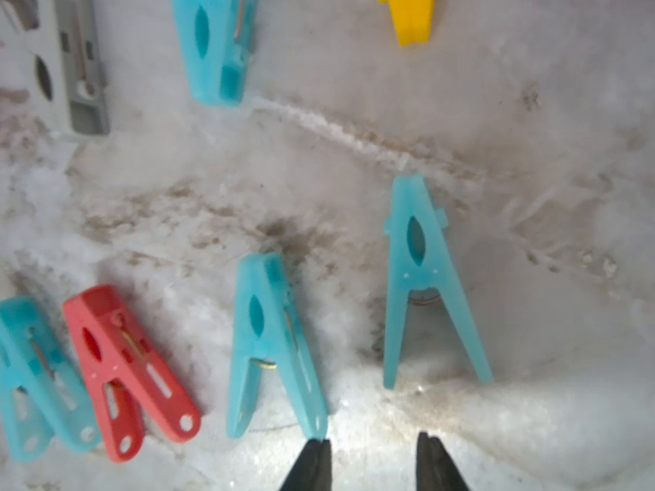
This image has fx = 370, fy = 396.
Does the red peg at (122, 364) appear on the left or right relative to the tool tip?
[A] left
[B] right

A

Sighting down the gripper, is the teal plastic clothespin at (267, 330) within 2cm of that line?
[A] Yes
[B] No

B

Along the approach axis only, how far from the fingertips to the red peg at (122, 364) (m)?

0.024m

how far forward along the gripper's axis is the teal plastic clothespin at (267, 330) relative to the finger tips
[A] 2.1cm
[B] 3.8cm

A

